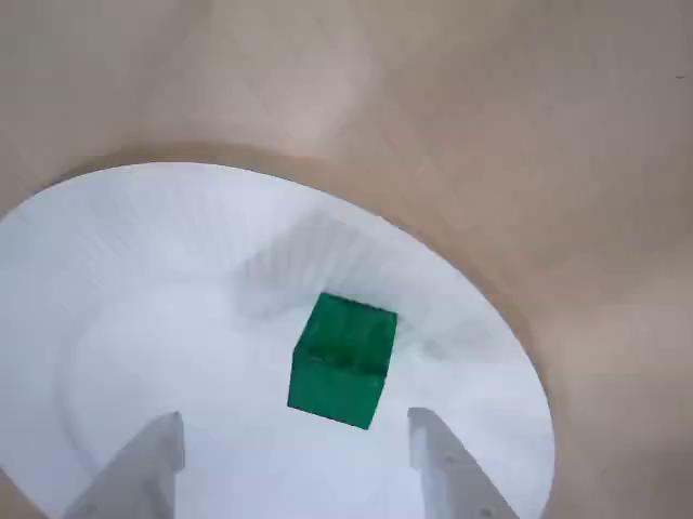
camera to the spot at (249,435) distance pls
0.139 meters.

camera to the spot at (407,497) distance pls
0.142 meters.

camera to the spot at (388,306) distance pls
0.102 meters.

